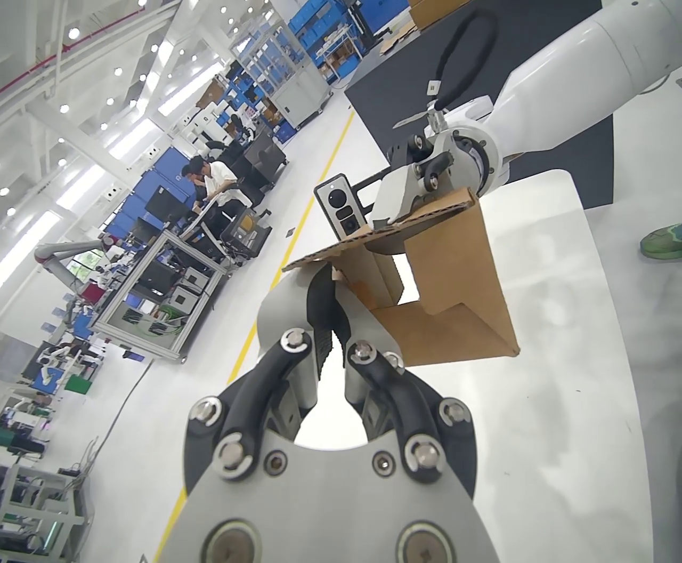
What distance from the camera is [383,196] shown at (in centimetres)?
14.9

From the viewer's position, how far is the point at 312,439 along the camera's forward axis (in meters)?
0.478

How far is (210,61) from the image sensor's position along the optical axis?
5554mm

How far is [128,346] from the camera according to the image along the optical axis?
2415mm

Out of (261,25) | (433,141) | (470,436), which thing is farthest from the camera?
(261,25)

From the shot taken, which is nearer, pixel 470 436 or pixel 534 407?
pixel 470 436

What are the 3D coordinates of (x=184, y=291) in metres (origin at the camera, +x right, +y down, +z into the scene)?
(-1.598, 0.078, 2.723)

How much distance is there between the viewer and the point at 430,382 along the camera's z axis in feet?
1.307

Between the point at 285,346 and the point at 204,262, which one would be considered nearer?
the point at 285,346

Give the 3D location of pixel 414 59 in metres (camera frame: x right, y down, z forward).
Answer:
(0.254, -0.690, 0.748)

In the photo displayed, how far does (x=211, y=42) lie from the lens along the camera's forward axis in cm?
521.9

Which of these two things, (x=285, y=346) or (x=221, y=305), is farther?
(x=221, y=305)

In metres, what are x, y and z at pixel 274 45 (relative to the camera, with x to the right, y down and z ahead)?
(-1.030, -4.229, 4.278)

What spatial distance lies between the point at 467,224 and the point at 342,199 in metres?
0.160

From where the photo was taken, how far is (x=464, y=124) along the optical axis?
23.5cm

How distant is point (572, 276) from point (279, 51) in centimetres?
589.3

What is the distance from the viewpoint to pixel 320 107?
15.656ft

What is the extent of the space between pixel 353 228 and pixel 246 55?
6061 mm

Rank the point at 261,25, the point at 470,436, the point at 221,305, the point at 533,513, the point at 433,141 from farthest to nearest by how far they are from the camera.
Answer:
the point at 261,25, the point at 221,305, the point at 533,513, the point at 433,141, the point at 470,436

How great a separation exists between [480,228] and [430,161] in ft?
0.251

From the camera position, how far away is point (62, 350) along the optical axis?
4.661m

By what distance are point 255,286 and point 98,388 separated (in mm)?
4299

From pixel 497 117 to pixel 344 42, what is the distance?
6116mm
